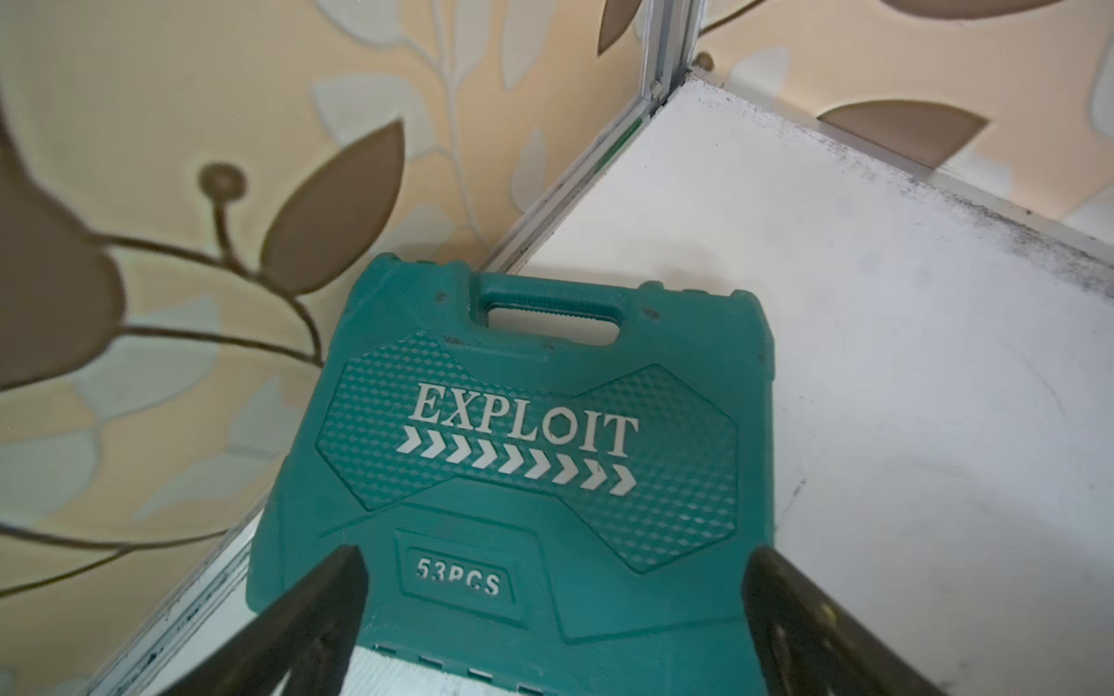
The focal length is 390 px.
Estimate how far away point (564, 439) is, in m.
0.189
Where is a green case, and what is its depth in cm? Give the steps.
Location: (543, 479)
Edge pixels: (288, 456), (772, 506)
Size in pixels = sqrt((772 - 288)^2 + (506 - 456)^2) = 487 px
Physical size: about 23.4 cm
Depth = focal length * physical size / size in pixels = 390 * 23.4 / 487 = 18.7 cm
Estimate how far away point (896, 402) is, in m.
0.233
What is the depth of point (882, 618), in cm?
19.7
